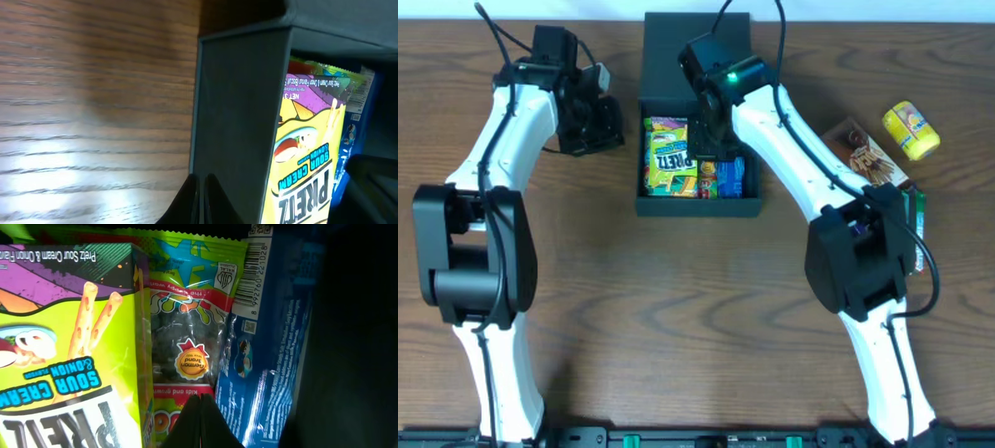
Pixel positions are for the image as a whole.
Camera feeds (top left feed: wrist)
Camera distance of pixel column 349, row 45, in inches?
4.8 in.
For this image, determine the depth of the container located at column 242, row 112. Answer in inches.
4.4 in.
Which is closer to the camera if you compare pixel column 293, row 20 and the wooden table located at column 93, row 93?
Pixel column 293, row 20.
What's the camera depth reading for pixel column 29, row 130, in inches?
4.6 in.
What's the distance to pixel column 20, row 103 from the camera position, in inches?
4.4 in.
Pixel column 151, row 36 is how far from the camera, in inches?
5.3 in.
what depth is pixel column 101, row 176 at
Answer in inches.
5.6 in.
